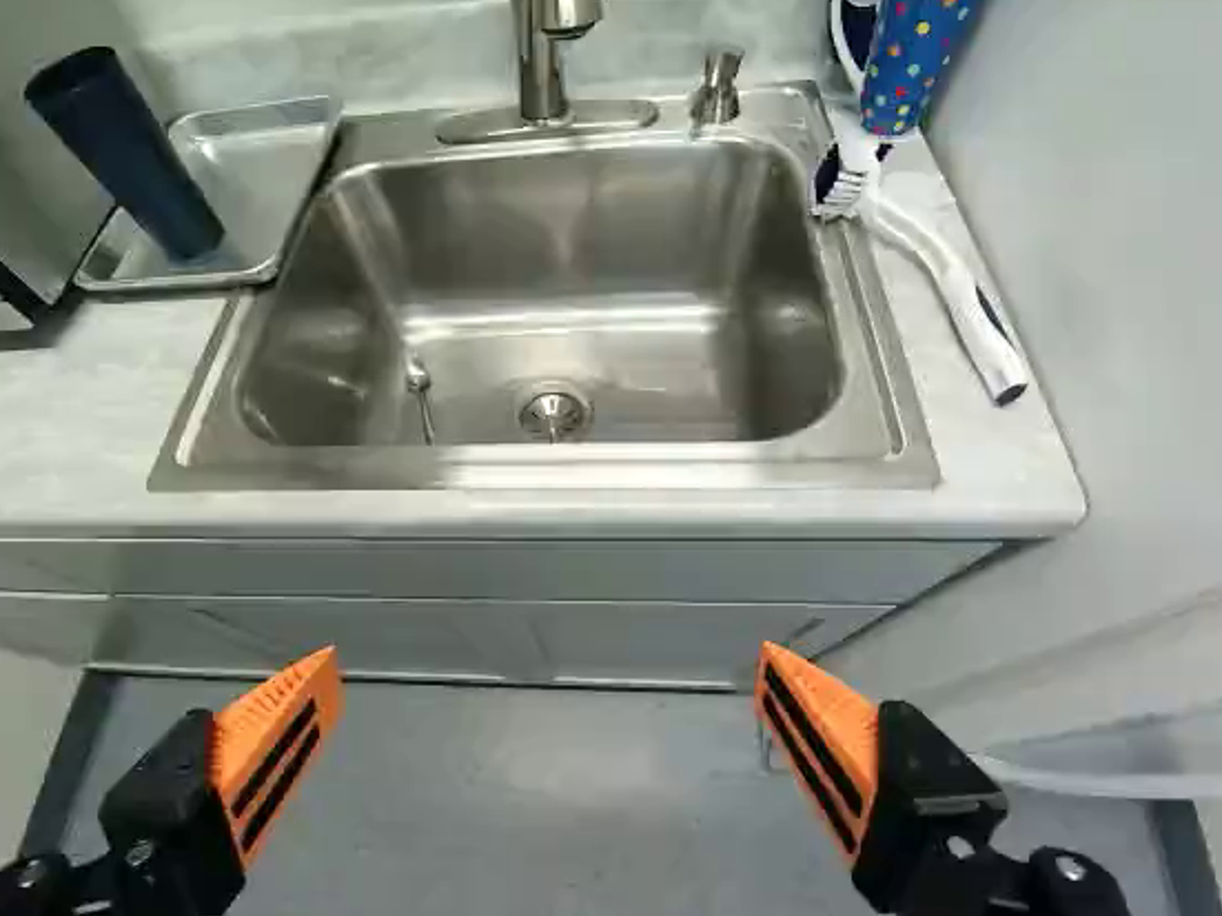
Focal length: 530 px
Quick one: the metal tray at x=296, y=185 or the dark blue cup at x=125, y=151, which is farther out from the camera? Format: JSON -> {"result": "metal tray"}
I'm curious how wide the dark blue cup at x=125, y=151 is. (Unit: cm) Format: JSON -> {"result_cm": 7.8}
Between the bench at x=14, y=440 and the sink at x=571, y=251, which is nearer the lens? Format: JSON -> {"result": "bench"}
